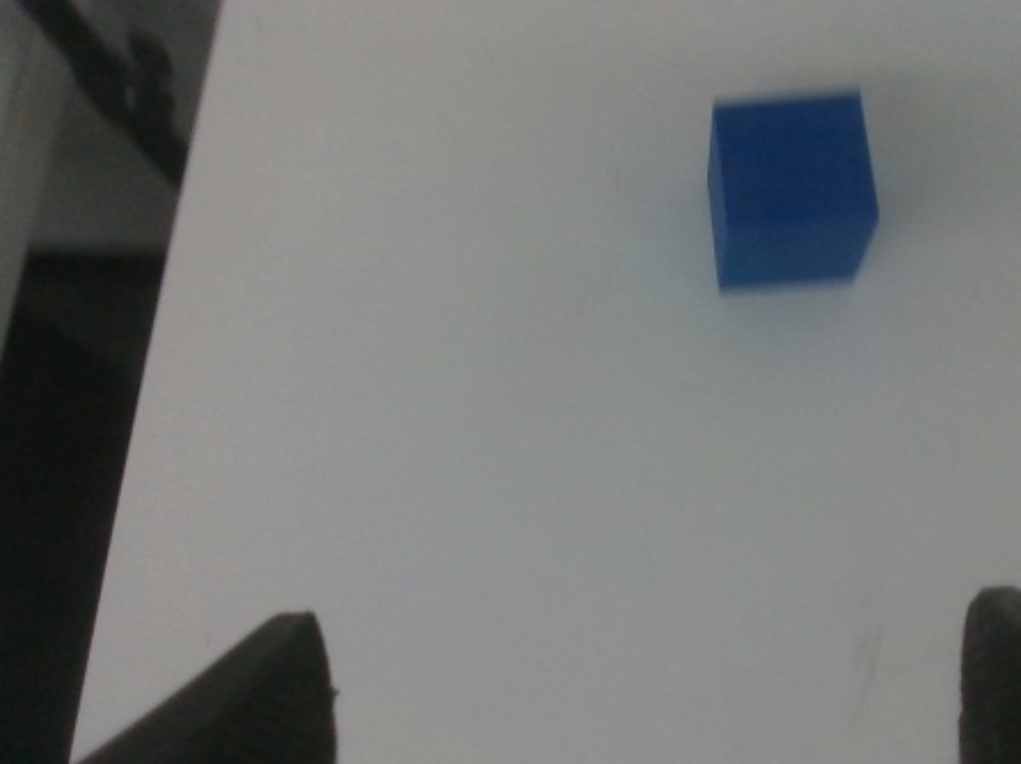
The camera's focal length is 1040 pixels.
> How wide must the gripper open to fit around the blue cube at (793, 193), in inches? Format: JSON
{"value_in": 2.0}
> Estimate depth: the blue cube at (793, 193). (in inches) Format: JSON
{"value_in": 13.0}
